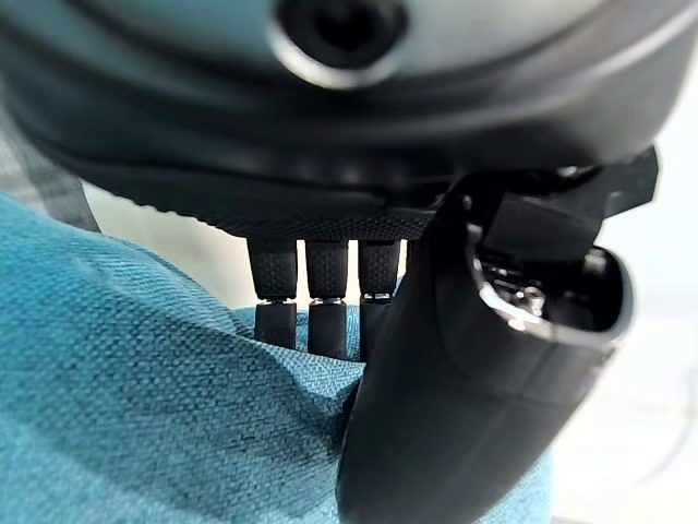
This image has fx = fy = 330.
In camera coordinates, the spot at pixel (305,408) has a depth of ninety-one millimetres.
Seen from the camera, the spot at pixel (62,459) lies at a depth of seventy-three millimetres.
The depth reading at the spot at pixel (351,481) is eighty-nine millimetres.
